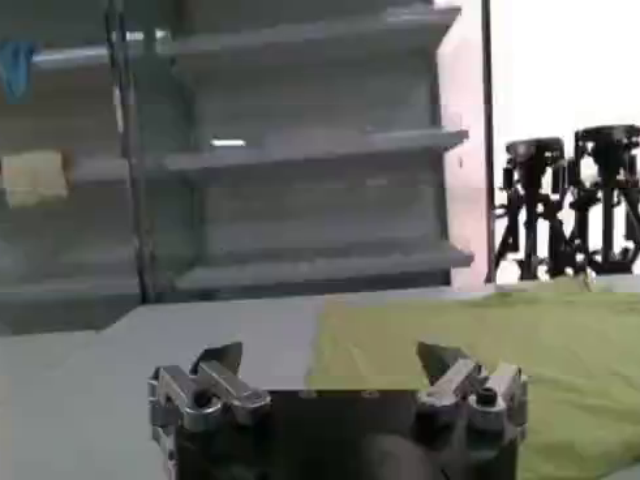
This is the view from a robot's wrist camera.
### Camera-to-pixel (249, 219) range?
1) 251 cm
2) 602 cm
3) 389 cm
4) 162 cm
4

### Estimate the distance between the camera and pixel (236, 213).
1) 583 cm
2) 307 cm
3) 1105 cm
4) 162 cm
4

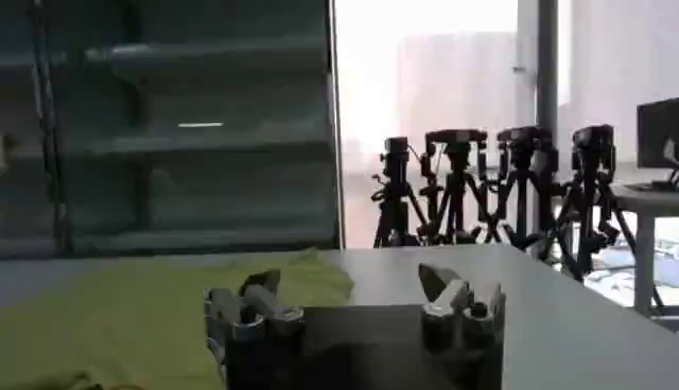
### Camera-to-pixel (345, 38) range?
1) 491 cm
2) 172 cm
3) 346 cm
4) 244 cm
2

### Estimate the distance between the camera and pixel (284, 176).
1) 74 cm
2) 355 cm
3) 162 cm
4) 777 cm
3

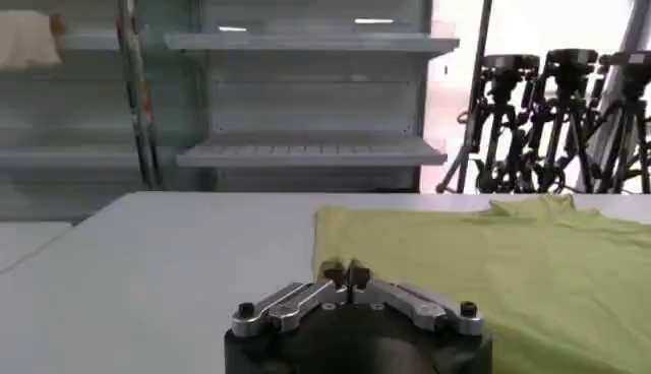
### Camera-to-pixel (611, 189) range?
1) 132 cm
2) 82 cm
1

### Estimate the distance between the camera and pixel (233, 44).
1) 101 cm
2) 171 cm
1

